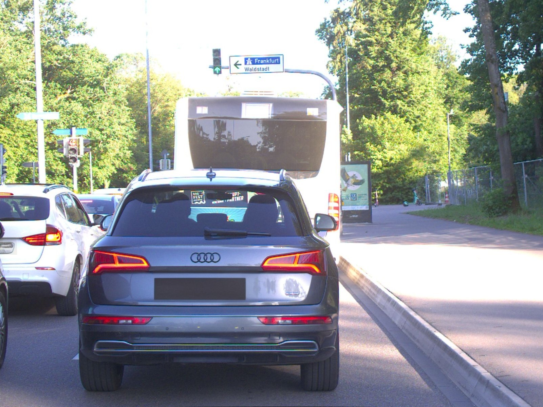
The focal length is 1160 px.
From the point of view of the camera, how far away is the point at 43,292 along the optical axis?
12888 mm

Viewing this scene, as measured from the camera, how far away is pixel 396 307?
14.0 m

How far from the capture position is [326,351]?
7722 millimetres

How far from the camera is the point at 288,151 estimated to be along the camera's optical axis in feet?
56.4

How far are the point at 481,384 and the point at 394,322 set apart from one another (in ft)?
15.9

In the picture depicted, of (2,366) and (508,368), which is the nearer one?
(508,368)

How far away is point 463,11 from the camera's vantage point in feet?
143

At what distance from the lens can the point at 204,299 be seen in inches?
302

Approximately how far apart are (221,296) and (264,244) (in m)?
0.45

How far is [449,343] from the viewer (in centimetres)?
1019

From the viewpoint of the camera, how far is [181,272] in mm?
7709

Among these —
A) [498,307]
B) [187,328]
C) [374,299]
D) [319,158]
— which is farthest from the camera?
[319,158]

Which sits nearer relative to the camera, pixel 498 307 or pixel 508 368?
pixel 508 368

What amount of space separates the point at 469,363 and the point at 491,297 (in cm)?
483

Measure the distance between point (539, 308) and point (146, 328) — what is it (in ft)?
20.1

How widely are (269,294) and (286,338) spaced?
0.32 metres

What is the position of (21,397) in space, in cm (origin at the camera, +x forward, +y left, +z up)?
(854, 184, -141)

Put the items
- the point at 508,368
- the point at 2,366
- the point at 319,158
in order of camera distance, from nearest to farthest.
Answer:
the point at 508,368 < the point at 2,366 < the point at 319,158

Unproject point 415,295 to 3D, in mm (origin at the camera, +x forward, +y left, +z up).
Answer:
(14340, -1771, -1131)

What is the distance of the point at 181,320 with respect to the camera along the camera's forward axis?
7.69 metres

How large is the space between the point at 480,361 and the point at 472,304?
411 cm

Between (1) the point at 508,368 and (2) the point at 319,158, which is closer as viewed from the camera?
(1) the point at 508,368

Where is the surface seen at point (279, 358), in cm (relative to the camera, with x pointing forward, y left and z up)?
(766, -5, -101)
